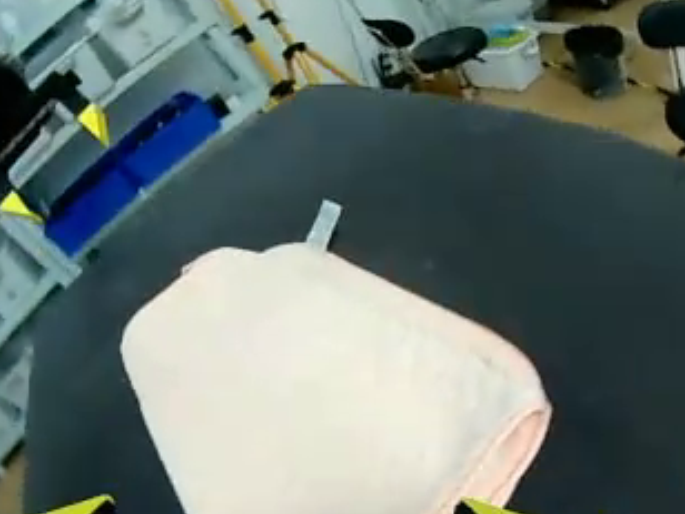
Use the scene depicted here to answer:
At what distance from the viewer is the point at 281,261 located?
0.410 m

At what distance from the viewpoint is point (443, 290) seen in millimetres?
323

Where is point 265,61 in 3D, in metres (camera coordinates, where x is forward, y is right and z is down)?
(2.015, -0.324, -0.914)

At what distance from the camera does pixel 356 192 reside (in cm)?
47.9

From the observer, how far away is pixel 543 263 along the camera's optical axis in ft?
0.965

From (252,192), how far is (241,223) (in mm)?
69

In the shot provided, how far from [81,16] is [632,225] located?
7.402 ft

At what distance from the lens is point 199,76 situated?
2088 mm

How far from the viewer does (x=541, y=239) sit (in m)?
0.311

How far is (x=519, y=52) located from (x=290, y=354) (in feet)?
6.311

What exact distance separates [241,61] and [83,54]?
710mm

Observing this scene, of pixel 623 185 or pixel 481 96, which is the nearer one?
pixel 623 185

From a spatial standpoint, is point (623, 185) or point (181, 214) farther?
point (181, 214)

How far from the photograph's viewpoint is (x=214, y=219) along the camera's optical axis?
630mm

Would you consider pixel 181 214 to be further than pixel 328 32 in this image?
No

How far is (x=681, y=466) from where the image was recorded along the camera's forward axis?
0.527 ft

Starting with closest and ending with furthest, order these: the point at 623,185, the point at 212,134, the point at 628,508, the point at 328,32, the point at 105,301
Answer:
the point at 628,508
the point at 623,185
the point at 105,301
the point at 212,134
the point at 328,32

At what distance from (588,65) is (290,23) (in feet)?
4.417

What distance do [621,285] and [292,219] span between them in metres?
0.347

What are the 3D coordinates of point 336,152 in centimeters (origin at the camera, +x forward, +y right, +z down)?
(57.6, -0.5, -13.1)

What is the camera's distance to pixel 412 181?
44.3 centimetres

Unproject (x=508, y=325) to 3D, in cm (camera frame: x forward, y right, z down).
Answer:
(27.4, 10.2, 3.9)

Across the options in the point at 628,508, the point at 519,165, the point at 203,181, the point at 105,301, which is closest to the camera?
the point at 628,508
